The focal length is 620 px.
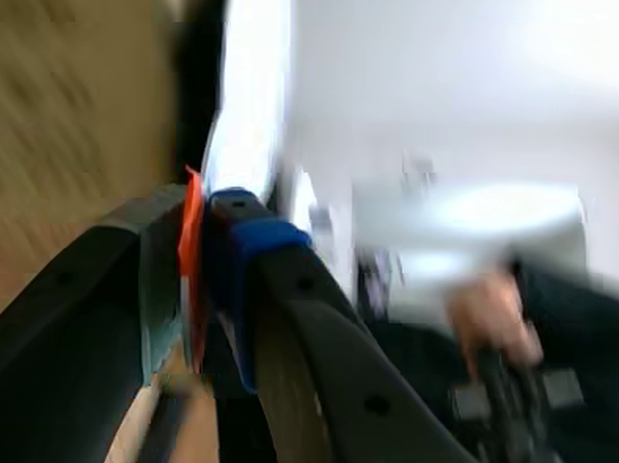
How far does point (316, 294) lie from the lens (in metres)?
0.09

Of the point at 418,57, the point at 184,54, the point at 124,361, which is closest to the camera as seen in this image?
the point at 124,361

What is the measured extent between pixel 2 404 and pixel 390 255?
273.2cm

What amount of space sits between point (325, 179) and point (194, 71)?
2.48m

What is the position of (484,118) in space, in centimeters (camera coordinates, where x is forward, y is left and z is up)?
(235.6, -65.9, 43.0)

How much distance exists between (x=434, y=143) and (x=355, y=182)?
36.0cm

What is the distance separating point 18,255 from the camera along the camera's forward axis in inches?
5.45

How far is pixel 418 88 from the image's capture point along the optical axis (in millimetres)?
2130

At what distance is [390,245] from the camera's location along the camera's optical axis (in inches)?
108.57

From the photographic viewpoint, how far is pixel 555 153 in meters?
2.51

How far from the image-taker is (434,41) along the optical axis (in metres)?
1.82

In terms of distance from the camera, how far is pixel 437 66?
6.494ft

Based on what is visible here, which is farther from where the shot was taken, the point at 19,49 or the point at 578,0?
the point at 578,0

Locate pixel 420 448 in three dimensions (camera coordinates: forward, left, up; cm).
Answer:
(6.3, -1.1, -2.1)

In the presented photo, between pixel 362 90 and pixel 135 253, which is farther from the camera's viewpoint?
pixel 362 90

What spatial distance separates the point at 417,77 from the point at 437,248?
935 millimetres

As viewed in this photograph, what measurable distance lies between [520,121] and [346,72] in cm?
74.2

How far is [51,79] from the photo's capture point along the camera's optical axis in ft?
0.37

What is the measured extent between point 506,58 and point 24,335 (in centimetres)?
200.9

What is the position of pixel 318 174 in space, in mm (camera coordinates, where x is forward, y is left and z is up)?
(2602, -33, 240)

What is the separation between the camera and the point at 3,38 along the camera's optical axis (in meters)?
0.11

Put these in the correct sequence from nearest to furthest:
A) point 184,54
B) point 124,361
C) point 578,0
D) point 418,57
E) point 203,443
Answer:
point 124,361
point 184,54
point 203,443
point 578,0
point 418,57

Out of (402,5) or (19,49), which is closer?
(19,49)
